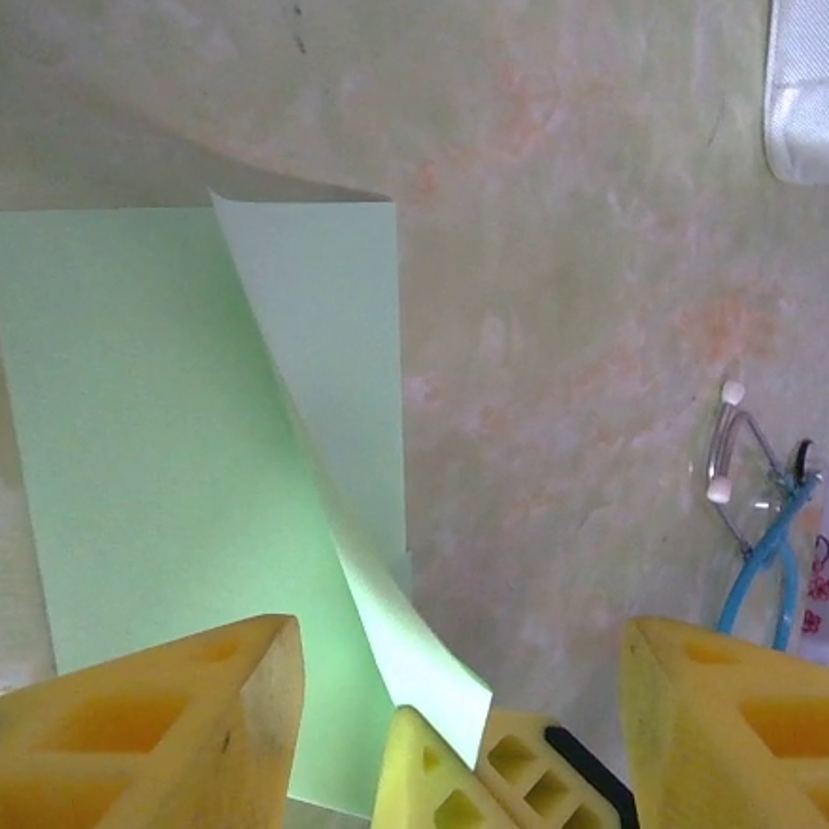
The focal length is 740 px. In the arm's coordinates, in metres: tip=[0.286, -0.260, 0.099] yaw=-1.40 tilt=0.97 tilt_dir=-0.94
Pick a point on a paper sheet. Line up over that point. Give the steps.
Paper sheet: at (184, 508)
Spot straight below the gripper: (122, 484)
Gap right in the picture ≈ 0.013 m
Gap up in the picture ≈ -0.008 m
Picture right, in the arm's axes = (cos(yaw), sin(yaw)) = (cos(-1.40), sin(-1.40)) = (0.170, -0.985)
Picture up, in the arm's axes = (-sin(yaw), cos(yaw)) = (0.985, 0.170)
Move = gap right * picture right + gap up * picture up = 0.013 * (0.170, -0.985) + (-0.008) * (0.985, 0.170) = (-0.006, -0.014) m
New position = tip + move = (0.286, -0.260) + (-0.006, -0.014) = (0.280, -0.274) m
Distance to move = sqrt((-0.006)^2 + (-0.014)^2) = 0.015 m
Lined up before the move (within 0.02 m)? 0.015 < 0.02, so yes
